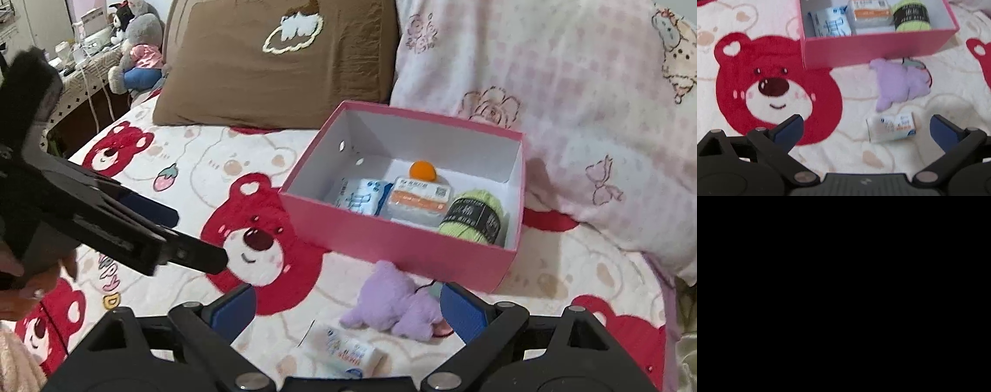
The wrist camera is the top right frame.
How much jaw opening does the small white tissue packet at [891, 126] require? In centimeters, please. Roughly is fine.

5

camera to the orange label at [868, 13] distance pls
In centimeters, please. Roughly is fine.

41

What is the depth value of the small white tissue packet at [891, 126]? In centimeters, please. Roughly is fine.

33

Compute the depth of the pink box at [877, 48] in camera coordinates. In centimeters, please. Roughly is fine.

35

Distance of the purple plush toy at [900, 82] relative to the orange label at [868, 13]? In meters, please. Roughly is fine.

0.16

